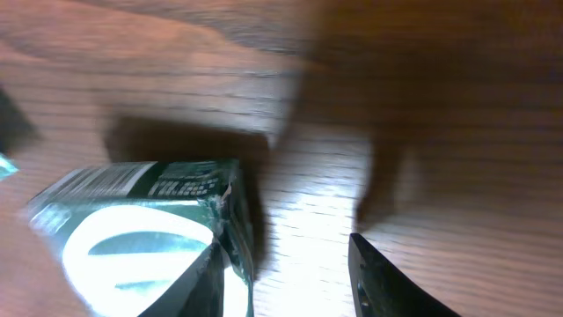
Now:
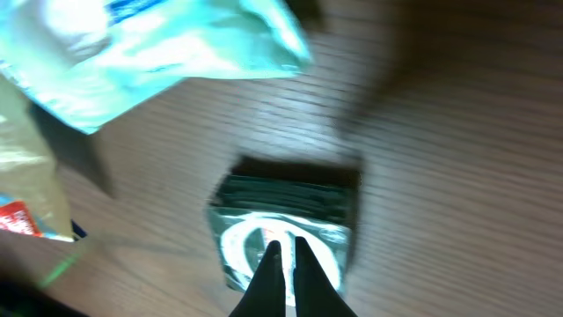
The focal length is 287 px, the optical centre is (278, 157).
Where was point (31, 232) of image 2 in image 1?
out of view
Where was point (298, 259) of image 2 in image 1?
on the gripper
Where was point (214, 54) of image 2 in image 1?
out of view
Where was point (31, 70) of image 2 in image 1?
out of view
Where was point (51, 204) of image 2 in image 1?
out of view
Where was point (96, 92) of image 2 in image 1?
out of view
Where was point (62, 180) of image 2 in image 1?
out of view
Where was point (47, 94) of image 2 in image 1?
out of view
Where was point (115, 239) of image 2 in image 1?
out of view
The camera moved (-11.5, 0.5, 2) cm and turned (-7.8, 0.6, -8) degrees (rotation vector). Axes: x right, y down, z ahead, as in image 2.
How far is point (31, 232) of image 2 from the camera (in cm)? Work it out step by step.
Same point in image 1: out of view, so can't triangulate
Depth by eye ≈ 14.4 cm
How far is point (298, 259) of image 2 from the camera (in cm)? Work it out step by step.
Same point in image 1: it moves with the camera, so can't triangulate
Depth by eye ≈ 7.8 cm
